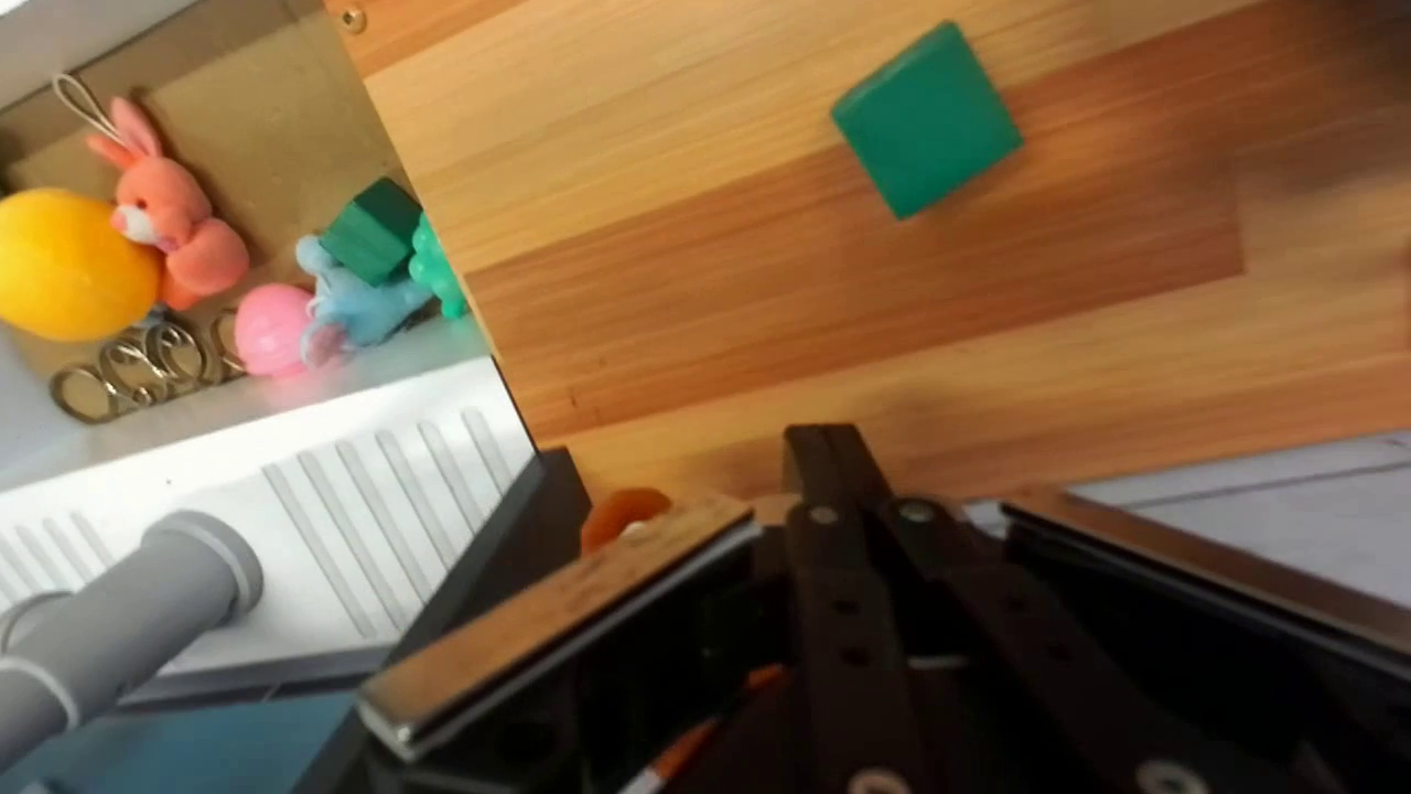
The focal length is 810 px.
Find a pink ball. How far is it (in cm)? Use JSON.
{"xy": [271, 315], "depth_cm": 34.5}
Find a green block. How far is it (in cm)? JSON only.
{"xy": [923, 119], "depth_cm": 16.8}
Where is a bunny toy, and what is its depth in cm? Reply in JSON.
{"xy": [163, 218], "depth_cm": 33.6}
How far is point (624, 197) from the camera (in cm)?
21.8
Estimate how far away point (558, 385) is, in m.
0.25
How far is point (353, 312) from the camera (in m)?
0.33
